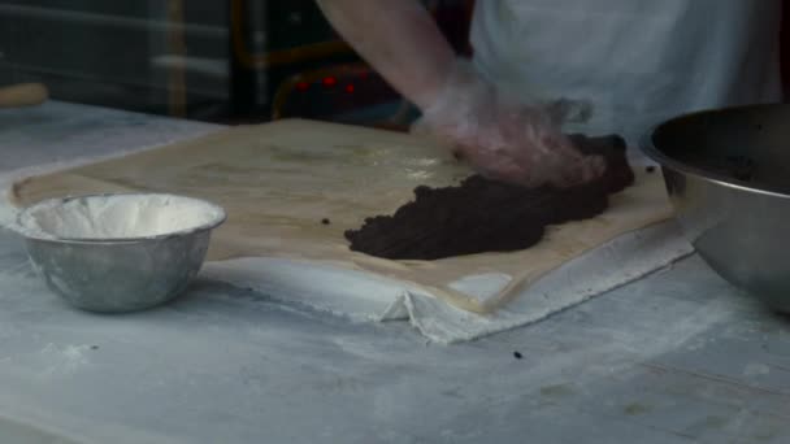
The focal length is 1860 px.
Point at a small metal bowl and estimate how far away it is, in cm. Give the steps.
Position in the image: (116, 253)
Edges: (30, 256), (207, 248)
Size in pixels = √((207 - 30)² + (256 - 248)²) = 177 px
True size ≈ 17.0 cm
Depth = focal length · true size / size in pixels = 1860 · 17.0 / 177 = 178.6 cm
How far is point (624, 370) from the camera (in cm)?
171.7
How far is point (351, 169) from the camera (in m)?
2.348
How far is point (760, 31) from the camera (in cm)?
254.5
